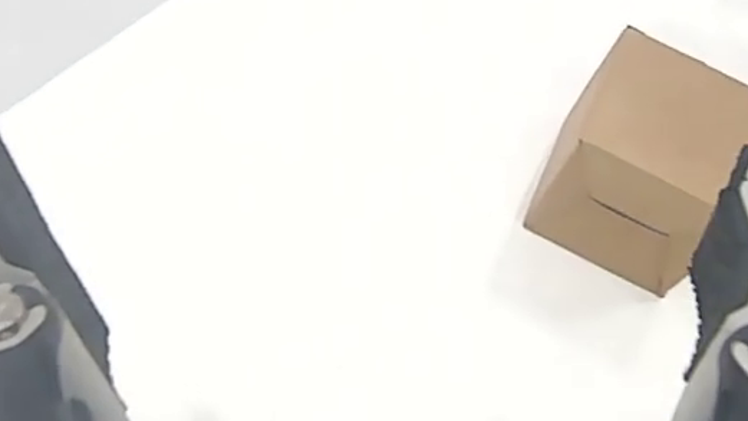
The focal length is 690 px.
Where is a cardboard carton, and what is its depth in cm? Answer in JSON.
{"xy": [653, 135], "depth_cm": 30.0}
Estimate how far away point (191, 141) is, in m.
0.351
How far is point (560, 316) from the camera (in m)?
0.328
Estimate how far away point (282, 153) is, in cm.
35.6
